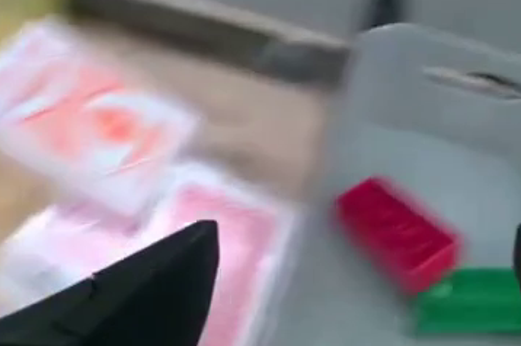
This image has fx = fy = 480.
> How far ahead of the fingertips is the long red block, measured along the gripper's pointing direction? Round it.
4 inches.
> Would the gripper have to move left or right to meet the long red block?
Right.
